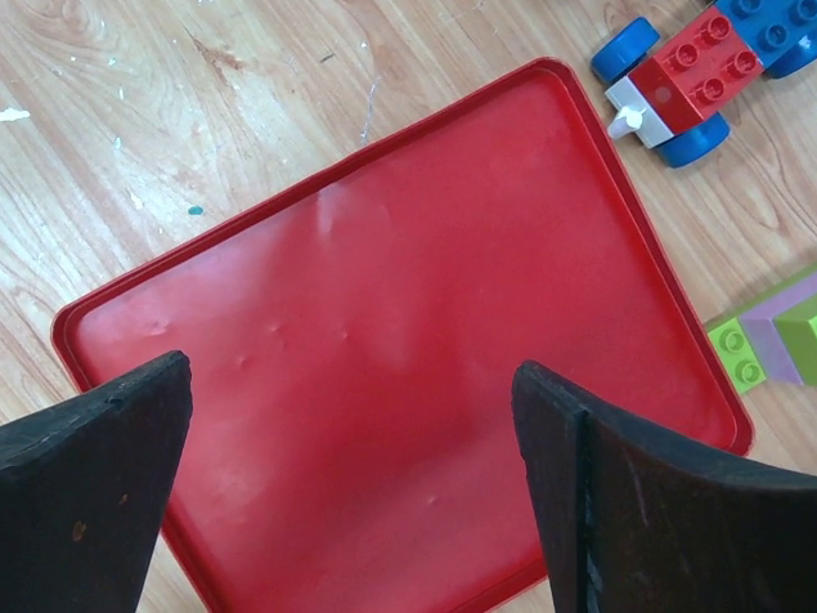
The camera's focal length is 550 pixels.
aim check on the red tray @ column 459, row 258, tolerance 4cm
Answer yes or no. No.
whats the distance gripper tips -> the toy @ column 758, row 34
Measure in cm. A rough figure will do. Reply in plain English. The separation between the fingertips and the toy @ column 758, row 34 measures 20cm.
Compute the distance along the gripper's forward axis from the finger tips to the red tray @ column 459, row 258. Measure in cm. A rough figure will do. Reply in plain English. Only counting the approach direction, the red tray @ column 459, row 258 is forward of the fingertip plane by 9cm.
